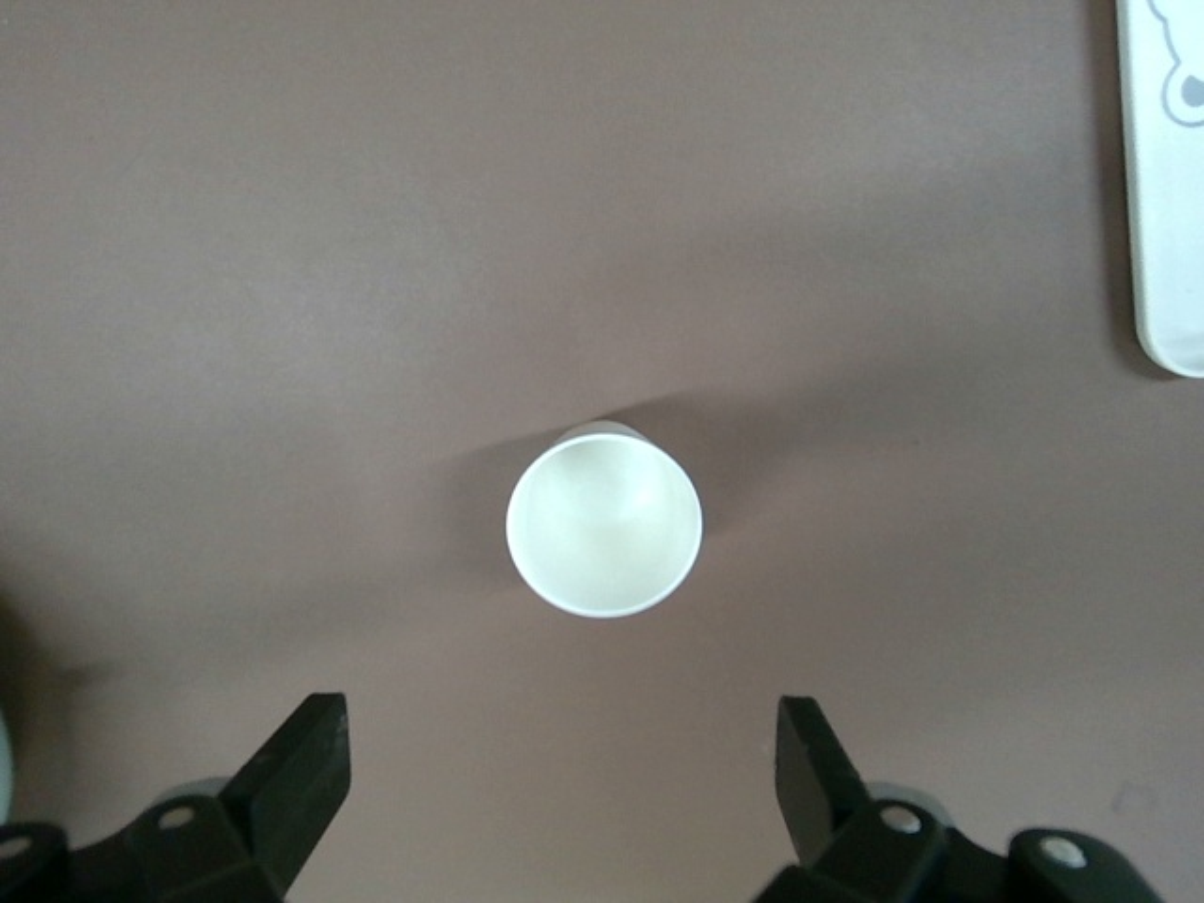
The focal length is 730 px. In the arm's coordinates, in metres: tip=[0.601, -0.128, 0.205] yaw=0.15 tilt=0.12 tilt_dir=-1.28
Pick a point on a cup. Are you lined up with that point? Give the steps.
Cup: at (604, 516)
Where the gripper would land: (580, 497)
Gap right in the picture ≈ 0.013 m
Gap up in the picture ≈ -0.010 m
Picture right, in the arm's axes = (cos(yaw), sin(yaw)) = (cos(0.15), sin(0.15)) = (0.989, 0.149)
Picture up, in the arm's axes = (-sin(yaw), cos(yaw)) = (-0.149, 0.989)
Move = gap right × picture right + gap up × picture up = 0.013 × (0.989, 0.149) + (-0.010) × (-0.149, 0.989) = (0.014, -0.008) m
New position = tip + move = (0.601, -0.128) + (0.014, -0.008) = (0.615, -0.136) m
Length of the move = √(0.014² + (-0.008)²) = 0.016 m
Lined up (within 0.02 m)? 0.016 < 0.02, so yes
